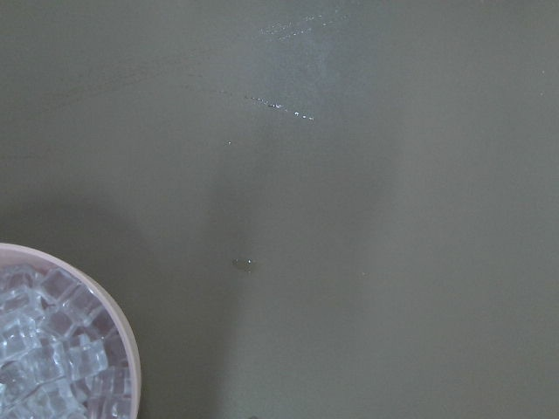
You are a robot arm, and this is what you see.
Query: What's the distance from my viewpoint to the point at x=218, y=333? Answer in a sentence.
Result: That's 35.7 cm.
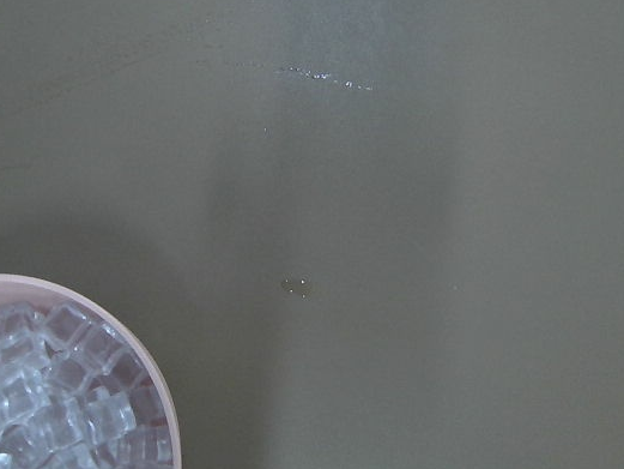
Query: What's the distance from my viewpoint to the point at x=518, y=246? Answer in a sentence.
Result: That's 39.2 cm.
